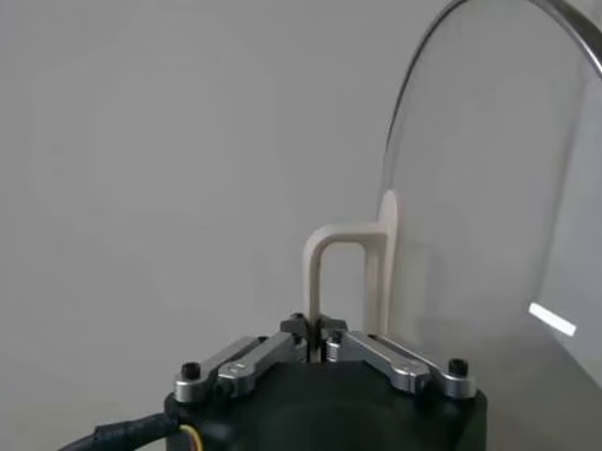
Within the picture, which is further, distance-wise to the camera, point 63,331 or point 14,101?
point 63,331

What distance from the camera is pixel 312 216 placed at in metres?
0.60

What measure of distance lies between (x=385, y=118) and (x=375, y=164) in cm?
6.4

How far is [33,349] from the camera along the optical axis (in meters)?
0.69

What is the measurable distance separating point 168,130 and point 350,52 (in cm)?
27.4

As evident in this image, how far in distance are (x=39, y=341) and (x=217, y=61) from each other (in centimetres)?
56.6

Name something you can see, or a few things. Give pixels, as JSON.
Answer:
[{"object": "glass lid", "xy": [533, 219]}]

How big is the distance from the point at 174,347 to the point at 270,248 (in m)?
0.25

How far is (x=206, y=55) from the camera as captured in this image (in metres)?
0.54

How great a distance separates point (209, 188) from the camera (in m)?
0.60

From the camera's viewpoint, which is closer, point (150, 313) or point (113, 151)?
point (113, 151)

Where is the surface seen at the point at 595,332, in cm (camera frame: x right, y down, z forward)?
(34.2, 12.5, 47.1)

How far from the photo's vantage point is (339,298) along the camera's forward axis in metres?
0.64

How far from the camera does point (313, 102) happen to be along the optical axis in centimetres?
55.0

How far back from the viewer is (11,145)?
591 millimetres

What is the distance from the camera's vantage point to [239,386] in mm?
151

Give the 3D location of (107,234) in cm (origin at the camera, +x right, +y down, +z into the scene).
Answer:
(-30.7, 1.5, 62.8)

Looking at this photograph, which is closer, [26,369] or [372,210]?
[372,210]
